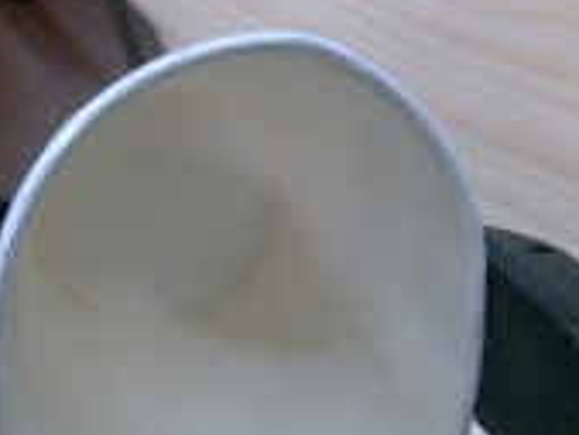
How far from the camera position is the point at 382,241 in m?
0.109

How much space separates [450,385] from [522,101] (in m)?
0.172

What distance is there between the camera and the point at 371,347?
0.366 feet

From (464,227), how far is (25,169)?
175mm

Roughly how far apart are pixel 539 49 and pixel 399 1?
0.048 m

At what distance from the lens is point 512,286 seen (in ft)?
0.290

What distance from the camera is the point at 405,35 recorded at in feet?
0.857

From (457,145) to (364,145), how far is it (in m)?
0.150

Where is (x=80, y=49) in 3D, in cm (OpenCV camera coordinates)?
(-7.2, -5.8, 25.0)

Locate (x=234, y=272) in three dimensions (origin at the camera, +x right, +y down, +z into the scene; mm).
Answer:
(-12, 11, 153)

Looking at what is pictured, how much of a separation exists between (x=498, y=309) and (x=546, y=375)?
0.011 metres

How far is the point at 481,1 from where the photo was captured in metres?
0.266

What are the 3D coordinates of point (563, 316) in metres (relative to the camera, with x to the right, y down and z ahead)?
(0.027, 0.010, 0.080)

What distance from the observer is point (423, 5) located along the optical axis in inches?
10.49

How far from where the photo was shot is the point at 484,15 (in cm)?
26.4

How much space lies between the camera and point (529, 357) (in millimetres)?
86

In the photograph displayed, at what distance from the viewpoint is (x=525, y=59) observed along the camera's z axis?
25.6cm

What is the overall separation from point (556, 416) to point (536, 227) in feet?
0.514
